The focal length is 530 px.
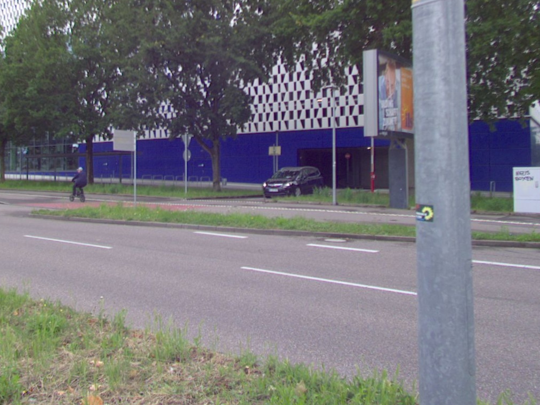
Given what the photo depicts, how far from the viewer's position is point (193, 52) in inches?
1071

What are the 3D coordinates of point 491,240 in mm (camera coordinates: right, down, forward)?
(4682, 750, 12548)

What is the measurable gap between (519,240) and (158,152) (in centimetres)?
4174

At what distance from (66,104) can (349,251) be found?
29.5 m

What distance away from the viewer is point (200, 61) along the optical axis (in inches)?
1077

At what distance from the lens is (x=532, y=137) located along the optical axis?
36366 millimetres

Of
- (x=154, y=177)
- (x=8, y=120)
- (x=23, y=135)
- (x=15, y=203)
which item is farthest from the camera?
(x=154, y=177)

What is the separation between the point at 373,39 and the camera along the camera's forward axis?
2777 centimetres

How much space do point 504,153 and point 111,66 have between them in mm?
25721

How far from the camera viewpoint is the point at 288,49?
32.2m

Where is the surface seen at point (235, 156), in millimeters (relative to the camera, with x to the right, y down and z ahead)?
(-3073, -3851, 46526)

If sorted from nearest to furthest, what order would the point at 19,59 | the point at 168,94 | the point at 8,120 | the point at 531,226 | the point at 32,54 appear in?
the point at 531,226 → the point at 168,94 → the point at 32,54 → the point at 8,120 → the point at 19,59

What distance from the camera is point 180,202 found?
83.6ft

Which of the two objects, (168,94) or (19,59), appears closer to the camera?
(168,94)

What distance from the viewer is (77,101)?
125ft

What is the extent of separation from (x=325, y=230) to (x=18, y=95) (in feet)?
90.8

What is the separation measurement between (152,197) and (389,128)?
1335 cm

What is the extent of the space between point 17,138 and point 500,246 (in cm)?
4294

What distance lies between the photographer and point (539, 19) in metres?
20.9

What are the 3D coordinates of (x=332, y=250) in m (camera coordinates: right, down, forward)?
(1.17, 0.89, 10.91)

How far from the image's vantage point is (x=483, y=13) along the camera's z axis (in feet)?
6.48

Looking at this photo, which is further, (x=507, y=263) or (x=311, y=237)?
(x=311, y=237)
